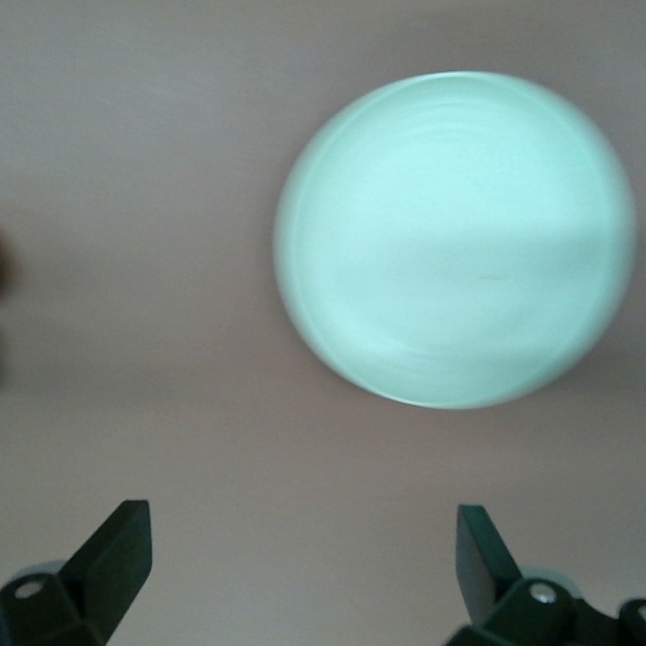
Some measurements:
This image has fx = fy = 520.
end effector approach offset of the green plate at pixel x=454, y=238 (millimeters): 215
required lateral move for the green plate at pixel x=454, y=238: right
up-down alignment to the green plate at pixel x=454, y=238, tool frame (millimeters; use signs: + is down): -96
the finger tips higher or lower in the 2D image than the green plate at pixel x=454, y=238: lower
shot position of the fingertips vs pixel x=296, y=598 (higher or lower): higher
